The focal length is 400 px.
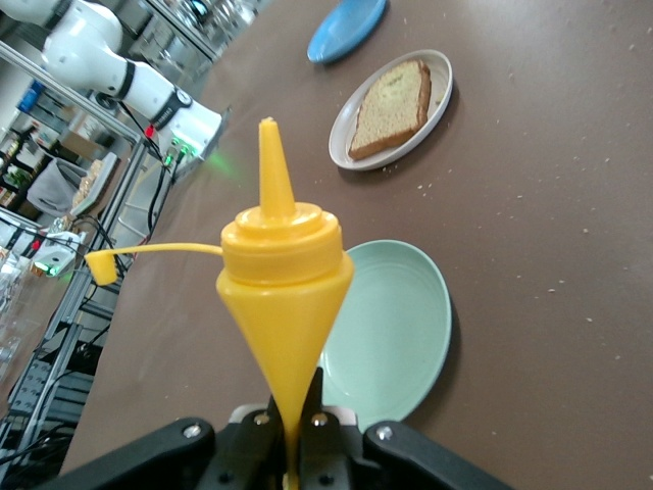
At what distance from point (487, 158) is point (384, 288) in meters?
0.173

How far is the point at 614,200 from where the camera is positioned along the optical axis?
1.003 ft

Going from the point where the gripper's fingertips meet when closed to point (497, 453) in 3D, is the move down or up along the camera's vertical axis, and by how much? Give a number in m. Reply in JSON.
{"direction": "down", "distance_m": 0.086}

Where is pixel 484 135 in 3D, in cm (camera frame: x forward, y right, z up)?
(43.0, 16.9, 12.2)

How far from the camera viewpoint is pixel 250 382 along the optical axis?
49.1 cm

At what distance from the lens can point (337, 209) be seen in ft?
1.787

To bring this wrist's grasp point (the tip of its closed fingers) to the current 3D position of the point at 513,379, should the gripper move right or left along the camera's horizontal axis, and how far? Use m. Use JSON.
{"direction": "right", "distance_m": 0.148}

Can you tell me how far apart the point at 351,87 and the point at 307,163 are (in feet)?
0.532

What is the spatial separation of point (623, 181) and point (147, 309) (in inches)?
32.03

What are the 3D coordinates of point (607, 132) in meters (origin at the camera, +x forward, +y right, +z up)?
(0.337, 0.240, 0.099)

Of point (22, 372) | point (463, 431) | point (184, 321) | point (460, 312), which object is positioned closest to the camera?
point (463, 431)

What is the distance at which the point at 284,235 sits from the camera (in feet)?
0.359

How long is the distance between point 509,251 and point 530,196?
57 millimetres

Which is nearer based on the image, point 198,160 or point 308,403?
point 308,403

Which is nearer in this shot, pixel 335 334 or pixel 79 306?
pixel 335 334

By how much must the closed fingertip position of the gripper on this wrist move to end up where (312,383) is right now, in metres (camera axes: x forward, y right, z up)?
(-0.023, 0.005, 0.011)

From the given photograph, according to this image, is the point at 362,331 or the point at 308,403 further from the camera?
the point at 362,331

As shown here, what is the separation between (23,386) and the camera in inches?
50.39

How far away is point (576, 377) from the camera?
0.874 ft

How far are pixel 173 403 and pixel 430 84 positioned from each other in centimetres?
58.0

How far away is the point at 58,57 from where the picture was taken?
816 mm

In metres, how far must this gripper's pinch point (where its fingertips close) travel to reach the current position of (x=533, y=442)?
0.195

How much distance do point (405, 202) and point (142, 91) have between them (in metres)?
0.805

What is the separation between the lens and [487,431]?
0.288 m

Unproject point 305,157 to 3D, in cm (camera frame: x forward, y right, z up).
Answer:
(67.7, -4.1, 15.2)

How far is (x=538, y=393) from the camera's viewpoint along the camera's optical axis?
0.278 metres

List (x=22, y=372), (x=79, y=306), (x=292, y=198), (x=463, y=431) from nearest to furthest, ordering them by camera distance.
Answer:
(x=292, y=198) → (x=463, y=431) → (x=22, y=372) → (x=79, y=306)
